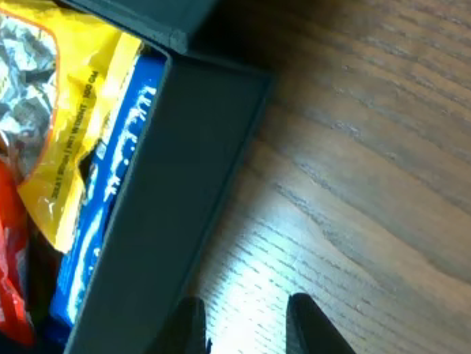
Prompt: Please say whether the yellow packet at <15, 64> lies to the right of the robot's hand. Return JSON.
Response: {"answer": false}

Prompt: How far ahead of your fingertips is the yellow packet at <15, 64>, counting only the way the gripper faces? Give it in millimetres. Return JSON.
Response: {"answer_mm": 121}

